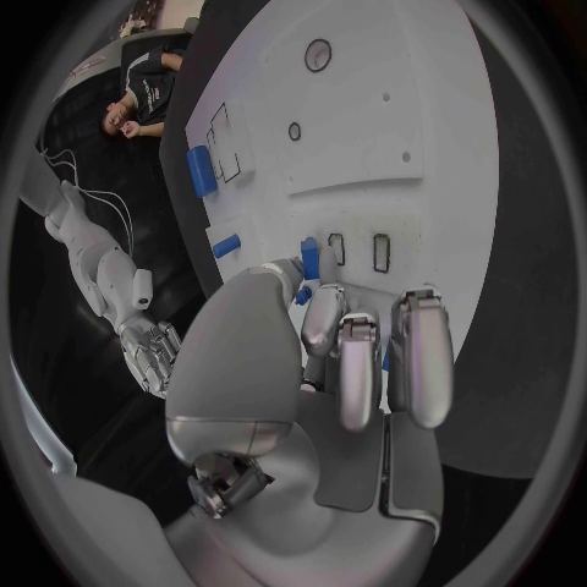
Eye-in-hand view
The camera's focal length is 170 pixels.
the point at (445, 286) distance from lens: 91 millimeters
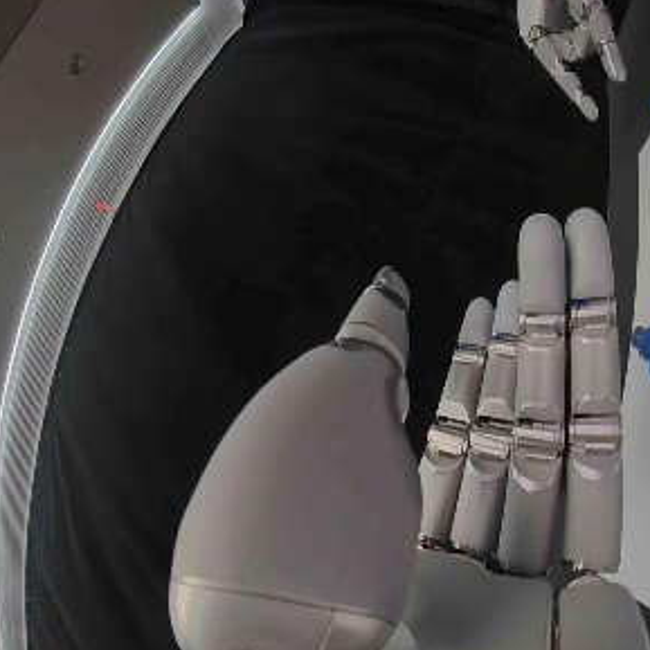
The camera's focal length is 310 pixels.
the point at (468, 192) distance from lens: 619 millimeters
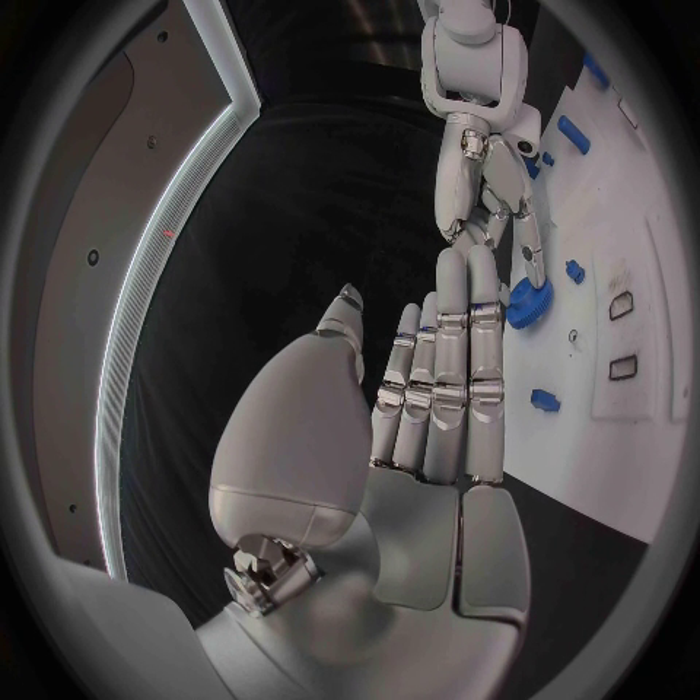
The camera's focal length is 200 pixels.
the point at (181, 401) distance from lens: 633 millimeters
